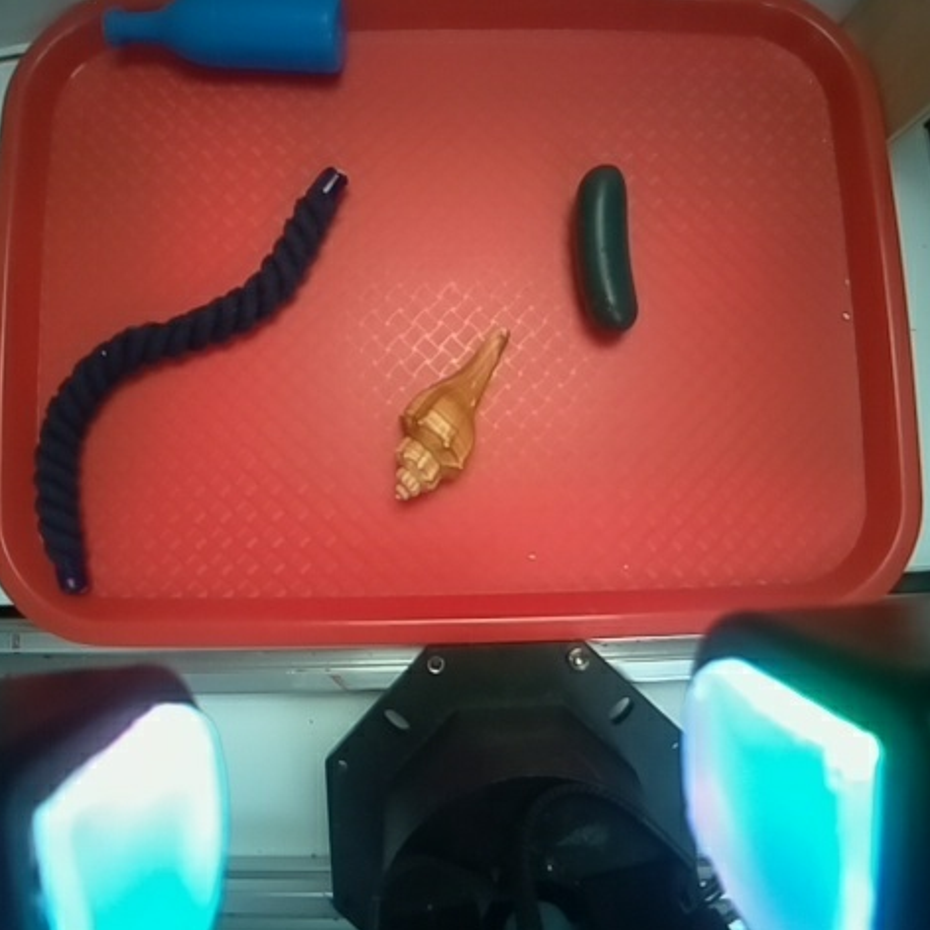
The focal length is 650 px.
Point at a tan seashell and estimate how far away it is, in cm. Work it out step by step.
Position in the image: (446, 420)
Edge pixels: (411, 402), (475, 422)
Size in pixels = √((475 - 411)² + (422 - 402)²) = 67 px
Real size ≈ 2.7 cm
Depth = focal length · real size / size in pixels = 650 · 2.7 / 67 = 26.2 cm
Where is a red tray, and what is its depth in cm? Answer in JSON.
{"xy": [450, 568], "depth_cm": 28.1}
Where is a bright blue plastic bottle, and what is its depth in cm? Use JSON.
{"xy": [233, 34], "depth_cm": 27.0}
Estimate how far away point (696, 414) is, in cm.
28.7
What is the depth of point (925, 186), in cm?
29.8
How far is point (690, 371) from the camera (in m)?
0.29
